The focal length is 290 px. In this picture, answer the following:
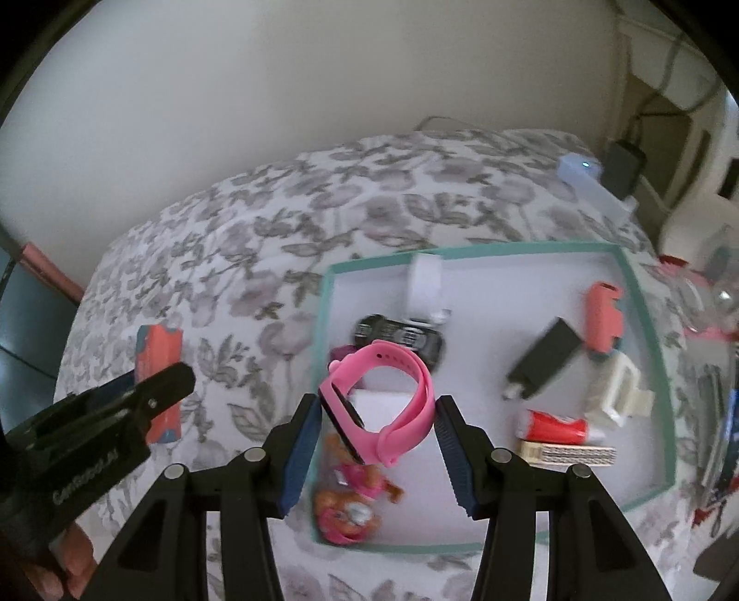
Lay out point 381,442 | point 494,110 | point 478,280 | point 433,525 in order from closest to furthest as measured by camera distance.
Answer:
point 381,442, point 433,525, point 478,280, point 494,110

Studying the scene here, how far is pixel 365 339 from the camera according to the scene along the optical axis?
0.222 metres

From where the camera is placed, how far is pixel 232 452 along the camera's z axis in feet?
0.745

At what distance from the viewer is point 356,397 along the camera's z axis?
0.603ft

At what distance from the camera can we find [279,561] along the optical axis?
0.566 feet

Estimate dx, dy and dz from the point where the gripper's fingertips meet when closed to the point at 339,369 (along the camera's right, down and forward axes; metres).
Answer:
(-0.018, -0.016, 0.005)

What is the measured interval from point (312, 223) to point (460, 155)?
22.3cm

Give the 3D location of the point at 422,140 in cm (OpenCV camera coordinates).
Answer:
(7.4, -28.2, 36.4)

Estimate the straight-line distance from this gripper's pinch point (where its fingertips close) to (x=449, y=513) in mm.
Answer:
118

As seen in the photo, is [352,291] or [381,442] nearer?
[381,442]

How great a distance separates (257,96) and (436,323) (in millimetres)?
488

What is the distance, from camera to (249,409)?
24.3cm

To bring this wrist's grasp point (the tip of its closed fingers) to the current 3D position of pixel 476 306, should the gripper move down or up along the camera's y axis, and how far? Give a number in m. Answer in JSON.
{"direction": "up", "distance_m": 0.053}

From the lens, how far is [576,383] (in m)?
0.182

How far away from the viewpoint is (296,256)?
307 millimetres

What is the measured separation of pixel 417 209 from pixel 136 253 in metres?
0.623

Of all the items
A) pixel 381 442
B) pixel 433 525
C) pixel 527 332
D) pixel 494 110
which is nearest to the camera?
pixel 381 442

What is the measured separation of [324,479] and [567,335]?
0.201 m

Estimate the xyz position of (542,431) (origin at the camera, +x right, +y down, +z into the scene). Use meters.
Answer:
(0.112, 0.070, 0.156)

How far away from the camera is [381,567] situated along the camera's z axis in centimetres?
15.9

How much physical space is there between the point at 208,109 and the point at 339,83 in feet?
0.840

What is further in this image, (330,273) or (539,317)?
(330,273)

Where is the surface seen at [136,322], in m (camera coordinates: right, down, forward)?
(-0.399, -0.005, 0.355)

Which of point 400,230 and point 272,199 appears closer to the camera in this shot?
point 400,230

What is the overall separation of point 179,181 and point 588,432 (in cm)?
79.9

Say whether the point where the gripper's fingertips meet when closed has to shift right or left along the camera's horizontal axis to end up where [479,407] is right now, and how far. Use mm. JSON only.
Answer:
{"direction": "right", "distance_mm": 77}

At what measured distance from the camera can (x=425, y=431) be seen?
105mm
